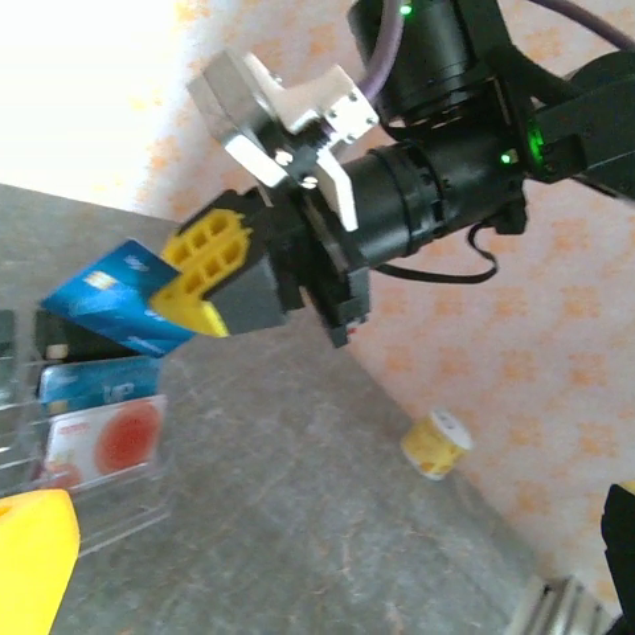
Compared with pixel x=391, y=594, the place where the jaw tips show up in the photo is higher.
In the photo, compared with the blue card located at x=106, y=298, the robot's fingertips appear lower.
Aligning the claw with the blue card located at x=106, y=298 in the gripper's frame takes 11.0 centimeters to the left and 2.4 centimeters down.
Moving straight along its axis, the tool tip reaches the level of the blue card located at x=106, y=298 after 15.0 centimeters.
